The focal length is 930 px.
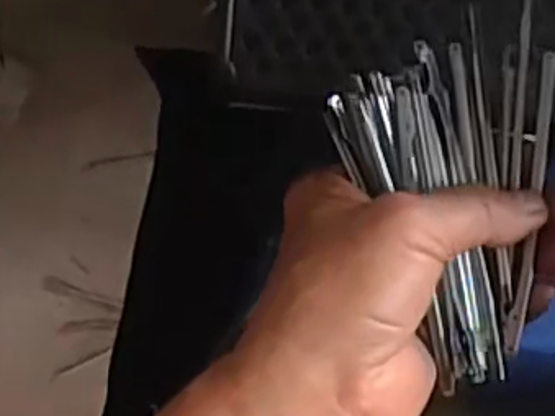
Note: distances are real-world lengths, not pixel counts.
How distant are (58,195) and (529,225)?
2.374 ft

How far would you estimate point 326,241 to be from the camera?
0.290 meters

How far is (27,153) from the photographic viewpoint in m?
0.964

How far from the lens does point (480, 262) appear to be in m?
0.322

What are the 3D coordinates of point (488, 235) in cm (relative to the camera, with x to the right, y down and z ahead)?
(6.8, 0.9, 29.7)

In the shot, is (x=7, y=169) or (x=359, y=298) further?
(x=7, y=169)

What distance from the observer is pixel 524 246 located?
0.322m

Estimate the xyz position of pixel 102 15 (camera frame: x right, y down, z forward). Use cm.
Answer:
(-8.8, -9.7, 47.6)

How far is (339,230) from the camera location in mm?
292

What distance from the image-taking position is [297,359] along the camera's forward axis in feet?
0.893

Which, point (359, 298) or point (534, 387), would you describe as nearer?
point (359, 298)

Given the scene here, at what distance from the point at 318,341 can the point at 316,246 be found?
0.109ft

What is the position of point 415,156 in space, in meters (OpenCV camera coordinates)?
(0.046, -0.017, 0.311)

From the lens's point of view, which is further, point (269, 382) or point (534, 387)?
point (534, 387)

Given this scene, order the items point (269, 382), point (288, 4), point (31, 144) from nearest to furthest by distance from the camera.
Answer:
1. point (269, 382)
2. point (288, 4)
3. point (31, 144)

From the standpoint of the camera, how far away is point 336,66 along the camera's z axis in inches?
14.17

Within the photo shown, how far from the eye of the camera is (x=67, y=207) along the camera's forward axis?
3.150 ft

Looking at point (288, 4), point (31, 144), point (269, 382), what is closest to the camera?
point (269, 382)

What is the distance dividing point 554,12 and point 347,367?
168mm

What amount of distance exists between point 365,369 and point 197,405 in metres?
0.051

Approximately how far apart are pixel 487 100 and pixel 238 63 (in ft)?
0.324

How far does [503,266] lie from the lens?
1.056 ft
